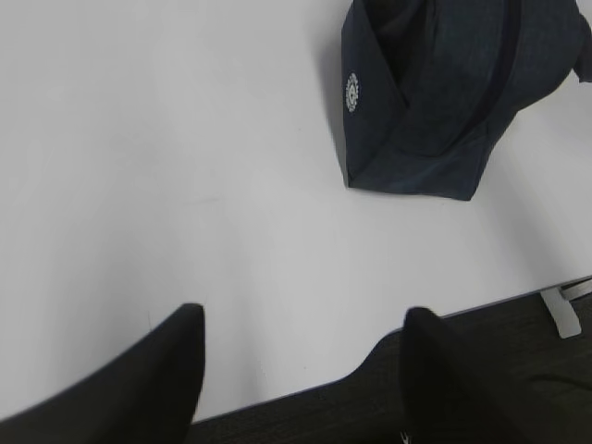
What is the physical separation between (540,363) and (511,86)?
45.44 inches

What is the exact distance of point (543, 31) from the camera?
30.5 centimetres

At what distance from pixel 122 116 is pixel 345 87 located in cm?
23.4

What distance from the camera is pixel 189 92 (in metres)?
0.50

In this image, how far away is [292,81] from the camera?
51.5 centimetres

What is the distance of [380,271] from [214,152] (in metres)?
0.20

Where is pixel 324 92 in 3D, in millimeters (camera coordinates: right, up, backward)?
(32, 127, -510)

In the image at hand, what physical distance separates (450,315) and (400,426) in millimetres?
830

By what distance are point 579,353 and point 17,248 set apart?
4.453 ft

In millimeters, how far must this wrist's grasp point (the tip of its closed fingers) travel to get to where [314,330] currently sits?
276

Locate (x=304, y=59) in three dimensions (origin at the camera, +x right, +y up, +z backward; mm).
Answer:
(11, 171, -532)

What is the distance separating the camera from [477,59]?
30.1 cm

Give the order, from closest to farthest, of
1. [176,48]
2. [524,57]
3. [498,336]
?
[524,57] < [176,48] < [498,336]

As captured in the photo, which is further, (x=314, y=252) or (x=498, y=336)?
(x=498, y=336)

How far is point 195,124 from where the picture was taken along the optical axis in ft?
1.57

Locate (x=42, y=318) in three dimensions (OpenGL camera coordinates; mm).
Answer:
(-210, -93, -380)

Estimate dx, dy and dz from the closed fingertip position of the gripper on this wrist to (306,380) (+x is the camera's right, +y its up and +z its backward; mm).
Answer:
(6, -105, -248)

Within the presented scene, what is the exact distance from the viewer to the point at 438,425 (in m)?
0.09

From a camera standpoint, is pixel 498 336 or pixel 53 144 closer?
pixel 53 144

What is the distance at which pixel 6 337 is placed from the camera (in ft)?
1.22

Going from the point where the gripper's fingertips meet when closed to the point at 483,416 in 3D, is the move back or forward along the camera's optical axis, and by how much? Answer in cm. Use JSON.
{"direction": "back", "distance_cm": 4.5}

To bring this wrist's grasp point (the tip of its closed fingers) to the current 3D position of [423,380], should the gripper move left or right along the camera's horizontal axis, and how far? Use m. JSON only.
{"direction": "right", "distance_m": 0.026}

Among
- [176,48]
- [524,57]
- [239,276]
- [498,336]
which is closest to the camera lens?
[524,57]

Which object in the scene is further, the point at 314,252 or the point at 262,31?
the point at 262,31

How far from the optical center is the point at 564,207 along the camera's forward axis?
17.93 inches

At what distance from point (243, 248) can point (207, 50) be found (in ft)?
0.83

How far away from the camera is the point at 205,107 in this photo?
1.610 feet
